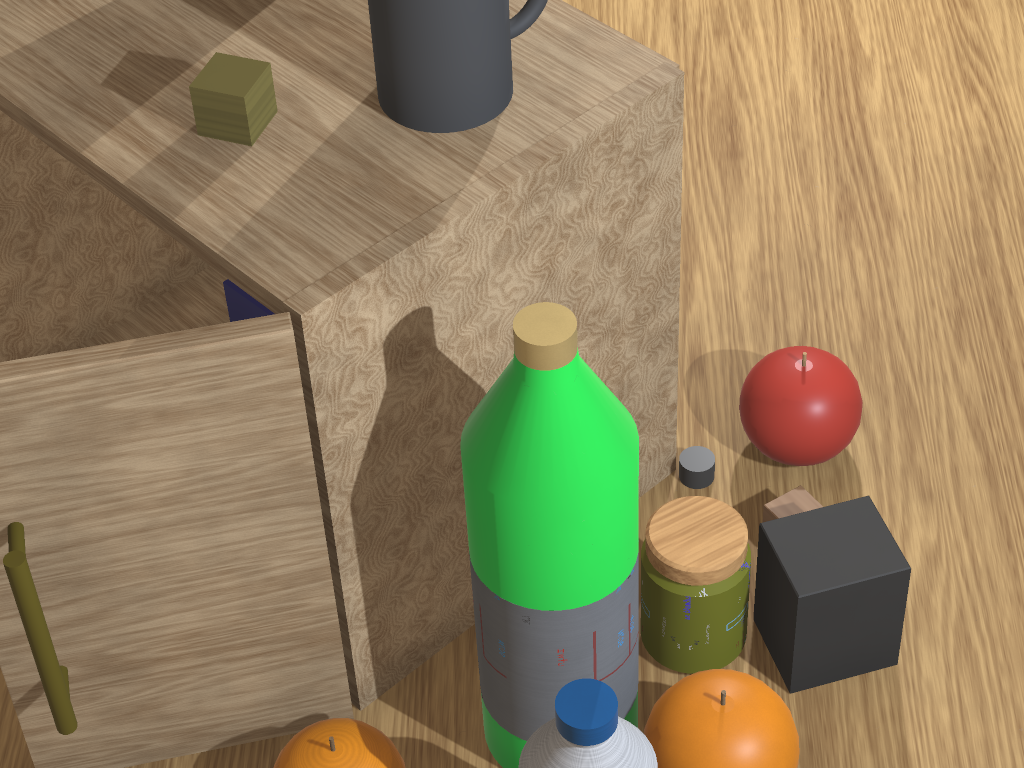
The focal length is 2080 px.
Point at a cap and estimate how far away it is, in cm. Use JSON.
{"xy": [696, 467], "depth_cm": 130.2}
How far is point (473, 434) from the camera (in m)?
1.011
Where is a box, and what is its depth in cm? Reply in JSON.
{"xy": [830, 593], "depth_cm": 113.9}
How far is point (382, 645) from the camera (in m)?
1.179
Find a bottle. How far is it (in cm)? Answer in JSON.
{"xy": [550, 533], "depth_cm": 100.5}
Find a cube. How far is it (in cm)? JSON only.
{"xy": [233, 99], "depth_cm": 105.9}
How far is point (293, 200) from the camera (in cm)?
104.4
